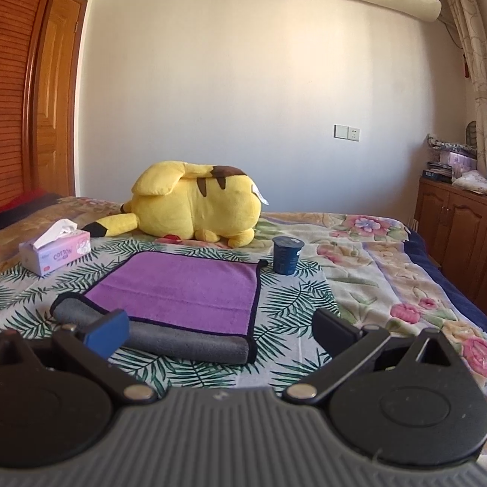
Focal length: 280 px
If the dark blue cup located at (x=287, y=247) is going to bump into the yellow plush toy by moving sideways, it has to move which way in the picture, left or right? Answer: Left.
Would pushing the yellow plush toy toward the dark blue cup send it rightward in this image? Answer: Yes.
